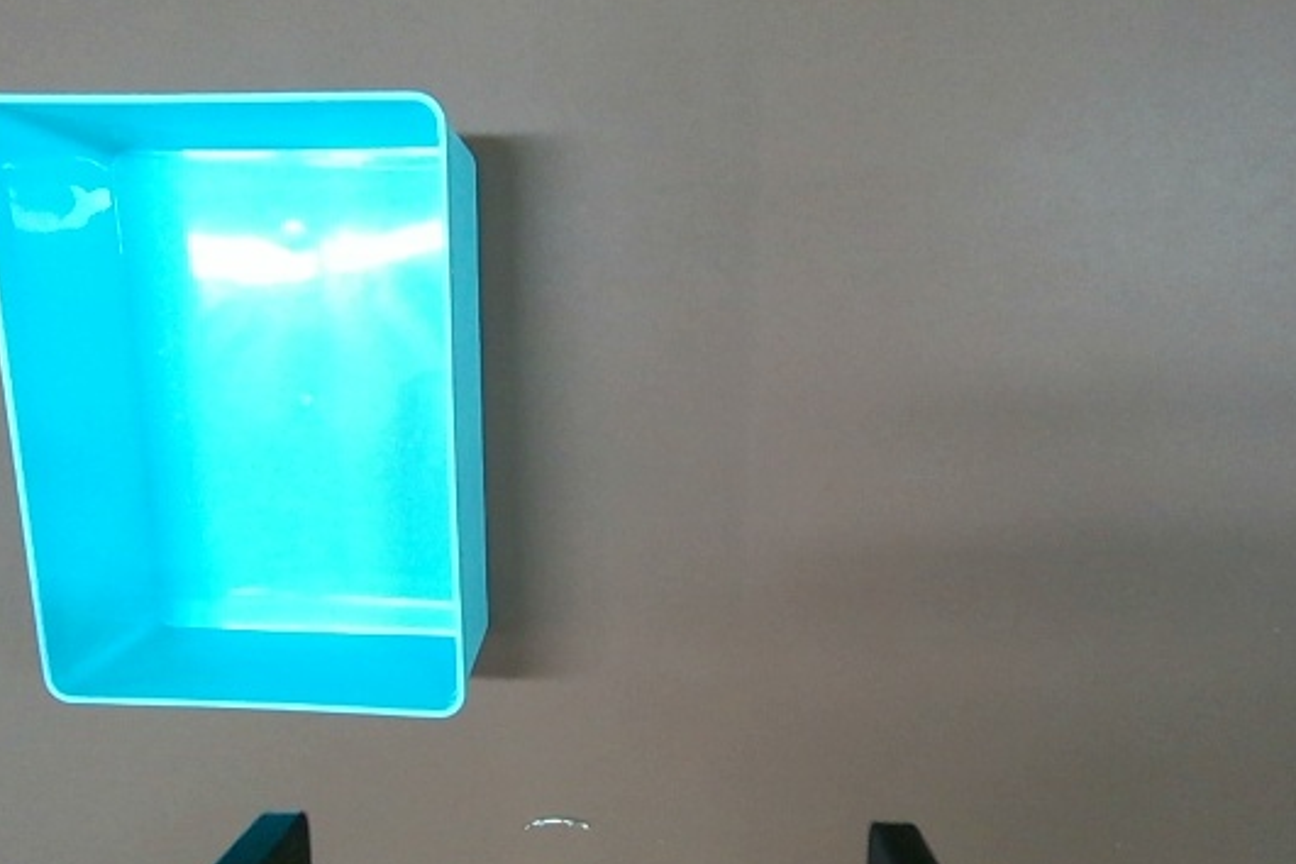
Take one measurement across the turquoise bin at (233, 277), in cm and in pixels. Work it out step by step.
Physical size ~ 24.8 cm
Edge pixels: (8, 412), (479, 399)
Apparent size = sqrt((479 - 8)**2 + (412 - 399)**2) = 471 px
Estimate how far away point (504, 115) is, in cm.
54.2
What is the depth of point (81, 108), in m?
0.472
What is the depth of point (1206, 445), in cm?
56.2
